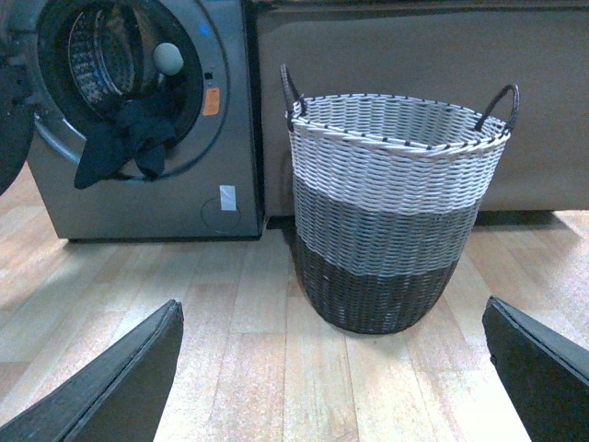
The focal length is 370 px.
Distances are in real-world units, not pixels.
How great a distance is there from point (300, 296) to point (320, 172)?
1.162 ft

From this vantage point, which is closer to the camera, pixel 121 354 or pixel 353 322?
pixel 121 354

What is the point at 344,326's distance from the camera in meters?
0.786

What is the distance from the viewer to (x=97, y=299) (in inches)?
34.25

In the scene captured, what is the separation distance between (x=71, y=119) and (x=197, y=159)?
0.317 metres

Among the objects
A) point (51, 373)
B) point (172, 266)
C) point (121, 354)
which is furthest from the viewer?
point (172, 266)

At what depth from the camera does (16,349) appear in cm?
74.2

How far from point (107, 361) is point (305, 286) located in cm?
79.5

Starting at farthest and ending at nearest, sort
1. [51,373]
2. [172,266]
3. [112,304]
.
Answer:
[172,266]
[112,304]
[51,373]

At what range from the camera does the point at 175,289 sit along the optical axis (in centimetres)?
90.0

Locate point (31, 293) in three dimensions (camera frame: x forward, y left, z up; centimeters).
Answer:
(89.1, 64.6, -16.6)

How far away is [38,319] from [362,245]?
2.414ft

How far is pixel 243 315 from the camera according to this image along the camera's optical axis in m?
0.826

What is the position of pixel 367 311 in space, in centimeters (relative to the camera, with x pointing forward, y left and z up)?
(74.4, -14.8, -17.5)

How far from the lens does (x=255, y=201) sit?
0.997 meters

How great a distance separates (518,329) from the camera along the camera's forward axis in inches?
3.48

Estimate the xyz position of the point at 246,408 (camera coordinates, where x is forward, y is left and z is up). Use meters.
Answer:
(0.630, 0.084, -0.316)

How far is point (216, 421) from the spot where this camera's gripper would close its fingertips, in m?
0.611

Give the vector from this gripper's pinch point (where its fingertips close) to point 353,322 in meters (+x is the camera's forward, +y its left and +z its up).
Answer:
(0.668, -0.116, -0.182)

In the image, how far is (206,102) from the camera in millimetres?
851

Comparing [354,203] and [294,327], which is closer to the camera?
[354,203]

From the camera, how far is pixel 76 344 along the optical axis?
752 mm

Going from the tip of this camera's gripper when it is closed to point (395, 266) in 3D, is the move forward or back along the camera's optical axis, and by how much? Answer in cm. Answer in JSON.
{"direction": "forward", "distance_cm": 57.4}

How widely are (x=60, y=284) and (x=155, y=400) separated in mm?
1008

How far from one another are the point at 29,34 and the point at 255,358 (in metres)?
0.846

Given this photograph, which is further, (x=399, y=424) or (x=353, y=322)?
(x=353, y=322)

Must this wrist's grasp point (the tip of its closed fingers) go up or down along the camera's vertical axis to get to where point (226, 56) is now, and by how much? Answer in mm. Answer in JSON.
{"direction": "up", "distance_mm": 395}
